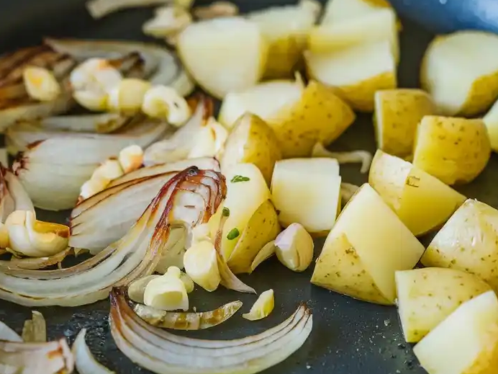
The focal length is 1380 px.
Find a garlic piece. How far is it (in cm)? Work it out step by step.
Location: (35, 235)
Endpoints: (4, 225), (67, 245)
Apparent span = sqrt((67 - 4)^2 + (245 - 225)^2) = 66 px
Actual span ≈ 2.0 cm
Distance from the camera = focal length * actual span / apparent span = 1380 * 2.0 / 66 = 41.8 cm
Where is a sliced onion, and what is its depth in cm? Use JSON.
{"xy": [115, 258], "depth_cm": 42.1}
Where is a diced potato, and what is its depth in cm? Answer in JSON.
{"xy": [489, 352], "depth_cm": 37.8}
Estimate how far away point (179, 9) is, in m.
0.521
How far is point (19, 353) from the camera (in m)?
0.392
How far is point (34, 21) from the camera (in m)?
0.521
